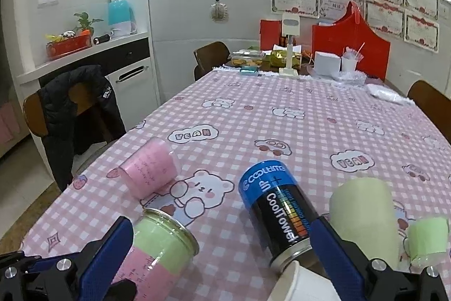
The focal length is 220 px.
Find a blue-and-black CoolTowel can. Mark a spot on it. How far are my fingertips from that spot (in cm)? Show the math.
Where the fingertips would meet: at (222, 218), depth ≈ 12.9 cm
Blue-and-black CoolTowel can: at (282, 213), depth ≈ 18.8 cm
Forward = object depth - fingertip depth = 18.8 - 12.9 = 5.9 cm
Right of the fingertips ≈ 5.4 cm
Down from the fingertips ≈ 1.4 cm
Distance = √(forward² + right² + down²) = √(5.9² + 5.4² + 1.4²) = 8.1 cm
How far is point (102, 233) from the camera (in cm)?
24.0
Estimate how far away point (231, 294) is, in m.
0.18
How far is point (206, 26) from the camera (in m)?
1.21
